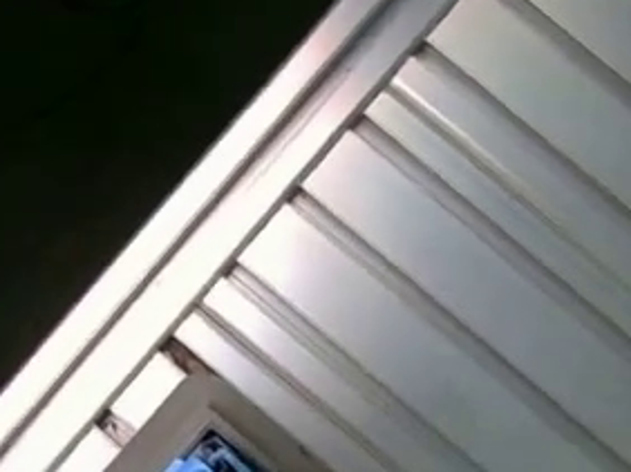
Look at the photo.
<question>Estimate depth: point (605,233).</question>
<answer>Depth: 38.2 cm.</answer>
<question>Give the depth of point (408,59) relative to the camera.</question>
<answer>The camera is 38.3 cm from point (408,59).</answer>
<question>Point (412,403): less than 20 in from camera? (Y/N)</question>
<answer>Y.</answer>
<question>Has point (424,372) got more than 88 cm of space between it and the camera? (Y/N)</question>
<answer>N.</answer>
